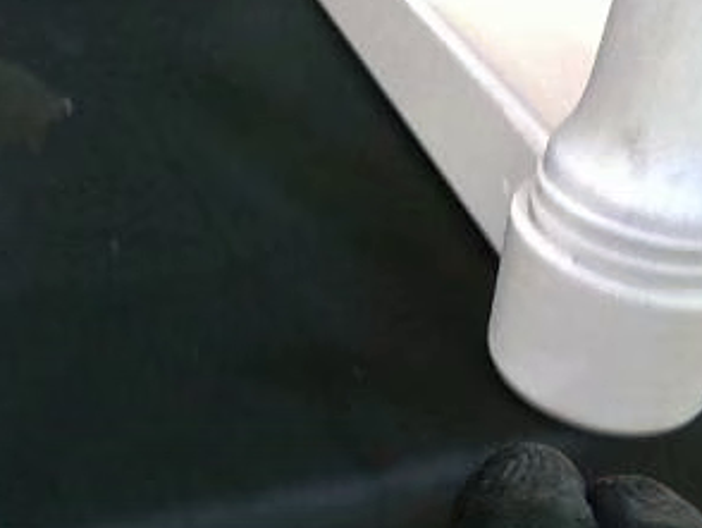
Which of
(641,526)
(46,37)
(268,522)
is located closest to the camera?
(641,526)

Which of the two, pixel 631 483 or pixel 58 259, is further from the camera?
pixel 58 259

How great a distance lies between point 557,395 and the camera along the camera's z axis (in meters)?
0.20

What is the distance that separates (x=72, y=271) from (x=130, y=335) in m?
0.03

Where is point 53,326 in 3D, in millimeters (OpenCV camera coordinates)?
(-61, 14, 216)

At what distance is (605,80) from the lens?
0.604 feet

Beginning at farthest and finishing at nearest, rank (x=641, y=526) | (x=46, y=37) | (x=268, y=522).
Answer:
(x=46, y=37), (x=268, y=522), (x=641, y=526)

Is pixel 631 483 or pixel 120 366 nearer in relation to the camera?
pixel 631 483

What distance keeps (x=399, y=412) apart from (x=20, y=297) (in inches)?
3.35

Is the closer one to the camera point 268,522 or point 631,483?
point 631,483

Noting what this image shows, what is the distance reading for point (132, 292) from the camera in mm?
229

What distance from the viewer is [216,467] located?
18.6 cm

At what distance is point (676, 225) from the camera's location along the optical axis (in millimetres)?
174

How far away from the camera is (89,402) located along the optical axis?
0.20 meters

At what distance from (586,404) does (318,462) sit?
56 mm

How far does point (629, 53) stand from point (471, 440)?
0.270ft

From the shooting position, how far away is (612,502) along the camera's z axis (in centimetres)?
8.1

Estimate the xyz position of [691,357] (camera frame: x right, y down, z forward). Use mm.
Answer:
(68, 19, 188)

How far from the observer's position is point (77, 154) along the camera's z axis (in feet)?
0.91

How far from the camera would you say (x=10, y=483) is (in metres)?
0.18

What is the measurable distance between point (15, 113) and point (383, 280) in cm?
11.7

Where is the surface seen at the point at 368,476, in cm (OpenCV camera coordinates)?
(0.3, 4.1, 18.8)
